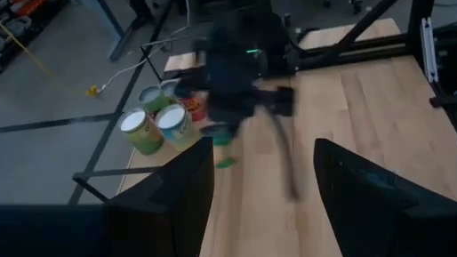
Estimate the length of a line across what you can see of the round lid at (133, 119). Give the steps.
Real span ≈ 6.4 cm
Opposite edges: (122, 131), (143, 110)
Span in pixels = sqrt((143 - 122)^2 + (131 - 110)^2) = 30 px
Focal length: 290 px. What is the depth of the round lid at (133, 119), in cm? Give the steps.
Depth = focal length * real span / span in pixels = 290 * 6.4 / 30 = 61.9 cm
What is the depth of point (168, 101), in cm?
71.7
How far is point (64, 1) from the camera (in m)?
4.48
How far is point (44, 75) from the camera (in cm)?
307.2
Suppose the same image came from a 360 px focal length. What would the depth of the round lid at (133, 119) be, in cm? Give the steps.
Depth = focal length * real span / span in pixels = 360 * 6.4 / 30 = 76.8 cm
